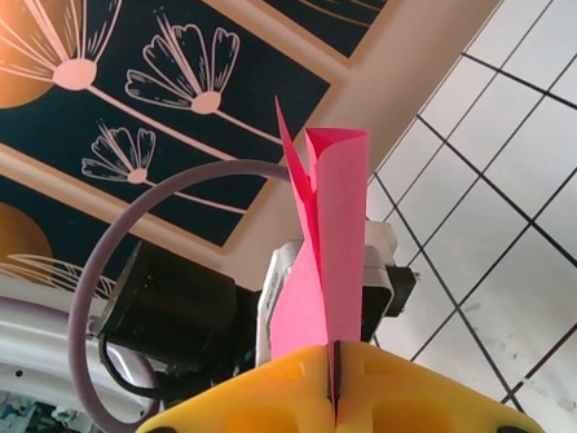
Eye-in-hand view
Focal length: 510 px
<question>What's the depth to the surface at [193, 259], in millimeters? No need to be exact. Tell me briefly.</question>
<answer>Maybe 811mm.</answer>
<question>the depth at the surface at [379, 253], in millimeters? No need to be exact. Tell me briefly.</question>
<answer>That's 203mm.</answer>
<question>Distance from camera: which is greater, the surface at [48, 34] or the surface at [219, 350]? Tell me briefly.</question>
<answer>Probably the surface at [48, 34].</answer>
<question>Can you tell how far the surface at [382, 277] is from the camera, in millimeters? No need to be exact. Tell me briefly.</question>
<answer>Somewhere near 196mm.</answer>
<question>what is distance of the surface at [316, 104] to the camera
Report lengths in millimeters. No need to be exact. Tell me briefly.</question>
<answer>Approximately 717mm.</answer>
<question>Estimate the camera's range to the surface at [1, 233]. Report lengths in millimeters. No need to be exact. Tell me briefly.</question>
<answer>Roughly 776mm from the viewpoint.</answer>
